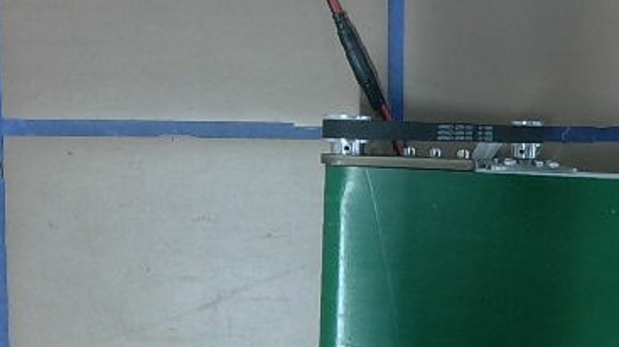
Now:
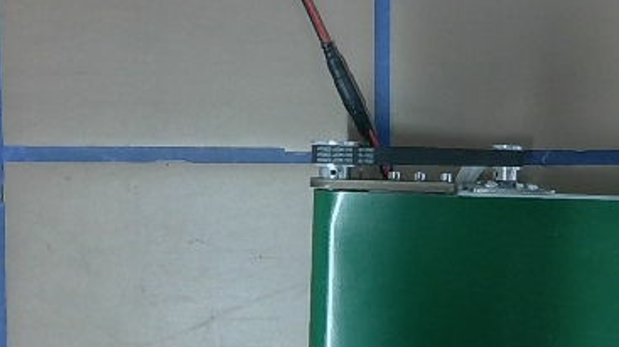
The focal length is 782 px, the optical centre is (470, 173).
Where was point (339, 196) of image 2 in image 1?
[351, 172]
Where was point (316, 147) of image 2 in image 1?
[327, 121]
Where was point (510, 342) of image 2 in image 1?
[528, 326]
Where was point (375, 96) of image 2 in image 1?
[388, 70]
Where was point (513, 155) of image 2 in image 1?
[533, 132]
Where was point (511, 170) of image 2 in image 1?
[531, 147]
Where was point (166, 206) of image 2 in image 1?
[171, 182]
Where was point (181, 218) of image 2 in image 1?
[187, 195]
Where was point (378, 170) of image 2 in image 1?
[391, 146]
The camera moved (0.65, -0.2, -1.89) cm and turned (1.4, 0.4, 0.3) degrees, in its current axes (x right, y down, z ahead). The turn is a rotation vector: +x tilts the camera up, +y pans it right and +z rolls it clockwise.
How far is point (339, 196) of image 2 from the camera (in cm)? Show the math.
Same point in image 1: (351, 172)
Lens distortion: small
With the camera's turn undone = (351, 172) rotated by (-1.4, -0.4, -0.3) degrees = (345, 192)
Parallax in x = 345 - 339 = 6 px, too small to triangulate
Depth by eye ≈ 42.7 cm
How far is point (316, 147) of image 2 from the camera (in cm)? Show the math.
Same point in image 1: (327, 121)
Lens distortion: small
With the camera's turn undone = (327, 121) rotated by (-1.4, -0.4, -0.3) degrees = (321, 141)
Parallax in y = 141 - 147 = -6 px, too small to triangulate
Depth by eye ≈ 42.8 cm
